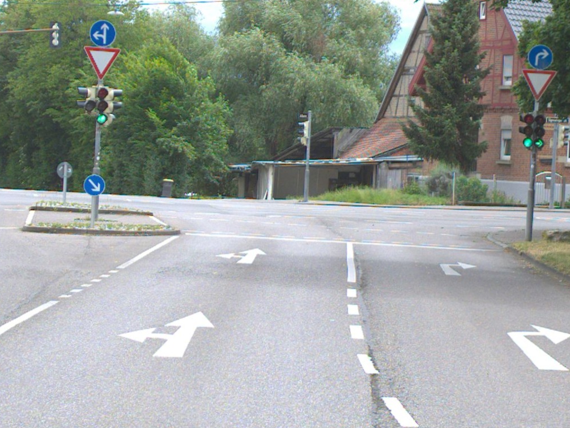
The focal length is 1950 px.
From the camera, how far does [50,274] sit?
25571 mm

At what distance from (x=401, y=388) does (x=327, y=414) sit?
5.36 ft

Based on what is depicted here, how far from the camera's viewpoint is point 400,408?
513 inches

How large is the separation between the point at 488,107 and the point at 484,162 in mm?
2613

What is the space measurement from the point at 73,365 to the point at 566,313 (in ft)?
30.2

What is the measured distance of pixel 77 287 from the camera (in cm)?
2368

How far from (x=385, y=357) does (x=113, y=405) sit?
4.24m

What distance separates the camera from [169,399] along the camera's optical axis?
13.1 meters

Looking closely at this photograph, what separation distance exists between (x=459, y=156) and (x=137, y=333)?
200 ft

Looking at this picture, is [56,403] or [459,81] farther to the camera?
[459,81]

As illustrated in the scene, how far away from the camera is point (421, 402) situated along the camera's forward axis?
1344 centimetres

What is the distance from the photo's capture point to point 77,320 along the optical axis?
19141 mm

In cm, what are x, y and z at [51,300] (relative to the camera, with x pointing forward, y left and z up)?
(2155, 259, -95)

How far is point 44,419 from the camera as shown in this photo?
39.2ft

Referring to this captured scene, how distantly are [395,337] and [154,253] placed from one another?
44.0 feet

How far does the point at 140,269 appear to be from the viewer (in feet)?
90.9

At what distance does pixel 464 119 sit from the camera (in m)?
77.3

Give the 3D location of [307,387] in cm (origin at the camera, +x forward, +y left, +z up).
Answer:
(1416, -16, -125)

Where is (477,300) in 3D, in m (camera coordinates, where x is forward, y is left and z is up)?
(24.74, -2.44, -1.08)
